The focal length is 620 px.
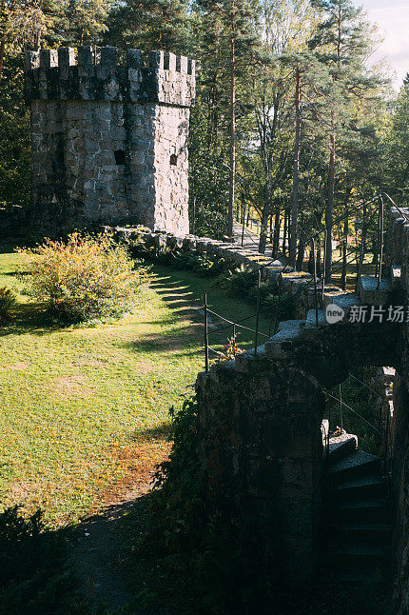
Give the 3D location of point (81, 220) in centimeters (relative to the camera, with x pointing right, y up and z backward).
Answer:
(-405, 286, -2062)

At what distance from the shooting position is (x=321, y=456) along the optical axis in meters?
7.02

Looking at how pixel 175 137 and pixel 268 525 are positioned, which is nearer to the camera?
pixel 268 525

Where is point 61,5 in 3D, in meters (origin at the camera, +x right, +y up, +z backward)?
(-6.66, 14.06, -29.30)

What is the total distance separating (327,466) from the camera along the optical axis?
746 centimetres

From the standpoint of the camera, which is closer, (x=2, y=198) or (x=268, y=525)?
(x=268, y=525)

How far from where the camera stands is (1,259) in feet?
59.9

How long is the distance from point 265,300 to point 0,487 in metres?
7.30

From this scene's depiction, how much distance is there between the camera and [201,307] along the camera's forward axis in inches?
560

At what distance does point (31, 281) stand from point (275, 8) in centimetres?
2596

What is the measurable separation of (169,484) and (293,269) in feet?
25.6

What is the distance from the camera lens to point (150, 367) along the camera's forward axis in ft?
37.1

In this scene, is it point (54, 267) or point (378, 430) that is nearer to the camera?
point (378, 430)

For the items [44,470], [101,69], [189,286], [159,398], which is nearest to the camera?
[44,470]

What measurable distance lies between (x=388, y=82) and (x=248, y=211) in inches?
424

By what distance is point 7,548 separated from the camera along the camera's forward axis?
5.25 meters

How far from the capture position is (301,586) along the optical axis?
6385 mm

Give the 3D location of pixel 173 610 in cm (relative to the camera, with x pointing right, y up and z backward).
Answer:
(-30, -297, -607)

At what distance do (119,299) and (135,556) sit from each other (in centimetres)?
798

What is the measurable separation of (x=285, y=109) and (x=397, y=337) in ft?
96.0

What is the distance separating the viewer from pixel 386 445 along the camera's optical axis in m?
7.65

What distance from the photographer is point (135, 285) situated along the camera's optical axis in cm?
1548

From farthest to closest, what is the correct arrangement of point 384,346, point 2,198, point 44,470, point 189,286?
point 2,198
point 189,286
point 44,470
point 384,346
